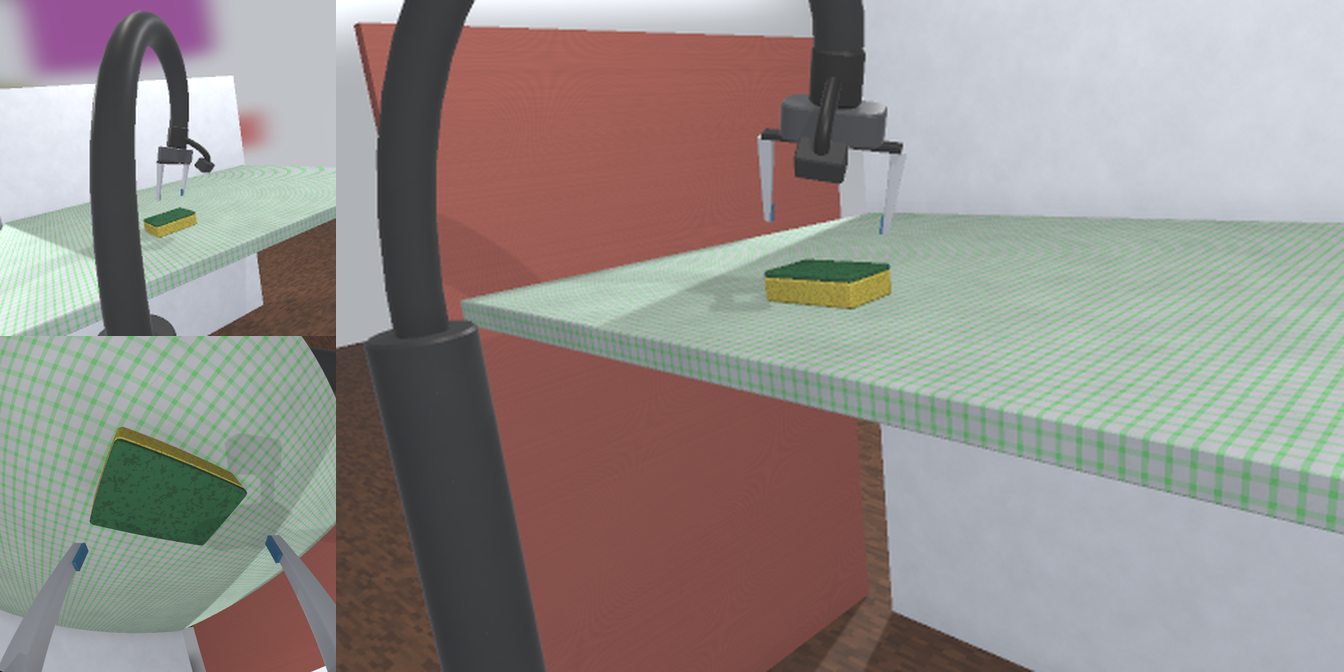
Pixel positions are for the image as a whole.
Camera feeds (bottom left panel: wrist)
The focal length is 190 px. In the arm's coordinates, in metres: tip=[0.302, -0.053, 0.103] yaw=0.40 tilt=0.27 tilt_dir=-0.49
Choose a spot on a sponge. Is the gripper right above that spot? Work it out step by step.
Sponge: at (162, 490)
Spot straight below the gripper: (164, 498)
Offset right in the image ≈ 0.000 m
Offset up in the image ≈ 0.007 m
Image right, in the arm's axes = (cos(yaw), sin(yaw)) = (cos(0.40), sin(0.40)) = (0.921, 0.389)
Image up, in the arm's axes = (-sin(yaw), cos(yaw)) = (-0.389, 0.921)
Move = offset right × image right + offset up × image up = 0.000 × (0.921, 0.389) + 0.007 × (-0.389, 0.921) = (-0.003, 0.006) m
New position = tip + move = (0.302, -0.053) + (-0.003, 0.006) = (0.299, -0.047) m
Length of the move = √((-0.003)² + 0.006²) = 0.007 m
Lined up (within 0.02 m)? 0.007 < 0.02, so yes
